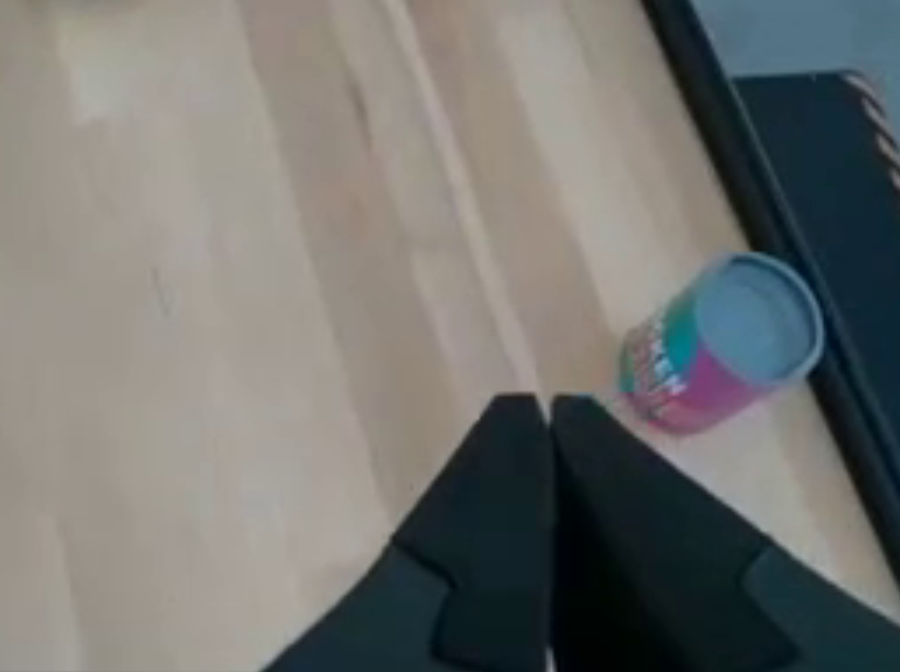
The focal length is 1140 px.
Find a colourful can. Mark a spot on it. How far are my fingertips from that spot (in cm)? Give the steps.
Where the fingertips would meet: at (532, 448), depth ≈ 10.9 cm
Colourful can: at (730, 341), depth ≈ 50.4 cm
Forward = object depth - fingertip depth = 50.4 - 10.9 = 39.5 cm
Right of the fingertips ≈ 12.6 cm
Down from the fingertips ≈ 2.0 cm
Straight-line distance = √(forward² + right² + down²) = √(39.5² + 12.6² + 2.0²) = 41.5 cm
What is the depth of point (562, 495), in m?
0.08
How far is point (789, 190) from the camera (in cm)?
174.7
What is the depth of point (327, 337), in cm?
54.0
